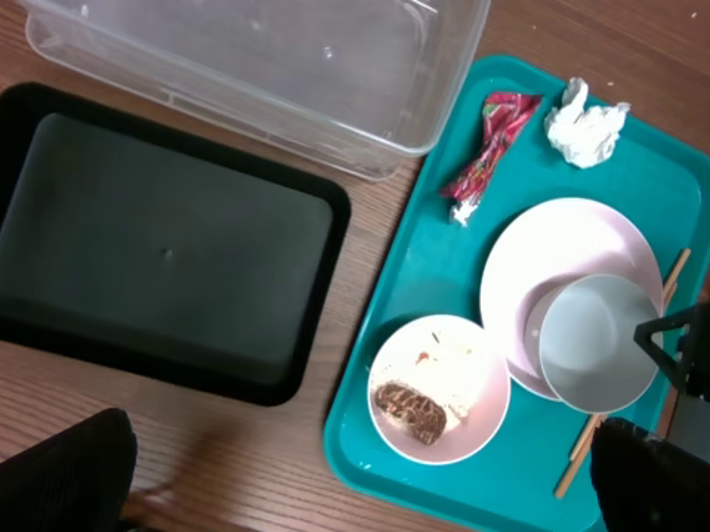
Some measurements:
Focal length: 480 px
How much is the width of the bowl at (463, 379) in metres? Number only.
0.117
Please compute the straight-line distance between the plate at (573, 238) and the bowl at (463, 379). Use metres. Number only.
0.170
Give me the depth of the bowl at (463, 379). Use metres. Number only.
0.420
